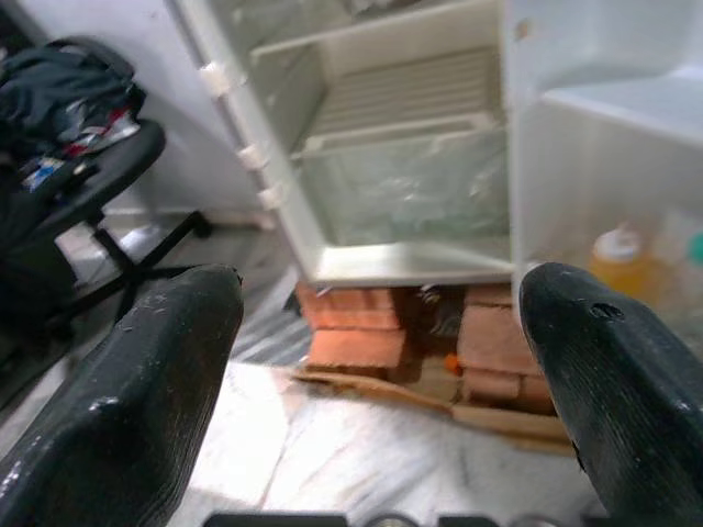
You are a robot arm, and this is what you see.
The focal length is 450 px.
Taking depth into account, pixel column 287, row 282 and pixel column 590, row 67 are 37.3 inches apart.
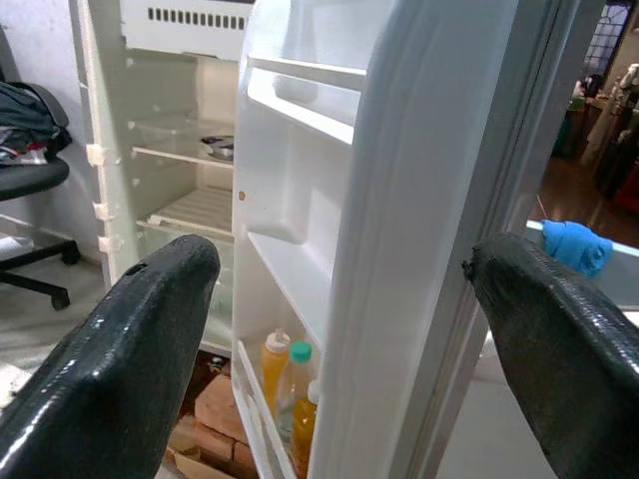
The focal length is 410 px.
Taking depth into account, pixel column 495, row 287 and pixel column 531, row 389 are 0.9 inches apart.
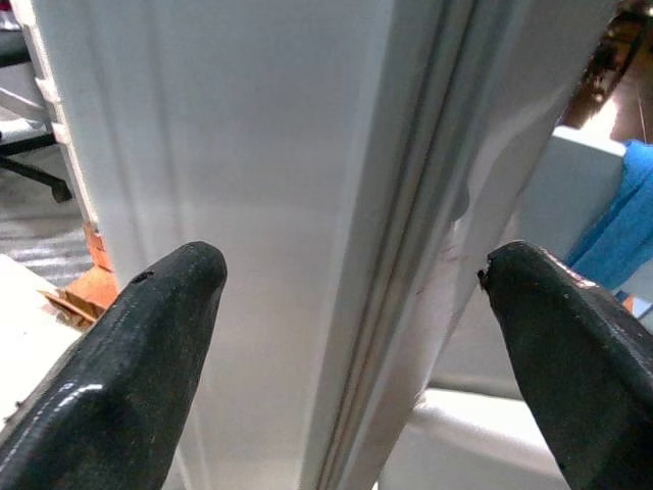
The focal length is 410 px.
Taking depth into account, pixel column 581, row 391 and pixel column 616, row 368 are 0.4 inches apart.
